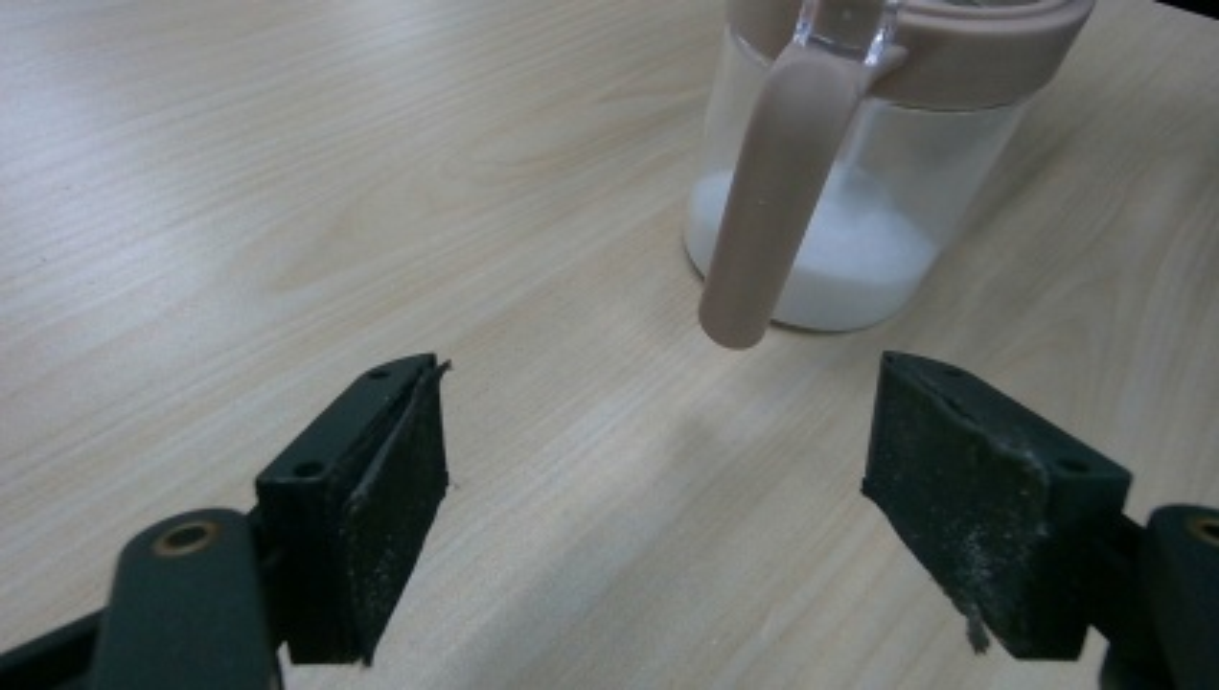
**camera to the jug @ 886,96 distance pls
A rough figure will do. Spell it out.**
thirteen centimetres

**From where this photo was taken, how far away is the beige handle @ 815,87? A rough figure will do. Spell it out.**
eleven centimetres

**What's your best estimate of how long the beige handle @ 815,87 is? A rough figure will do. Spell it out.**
seven centimetres

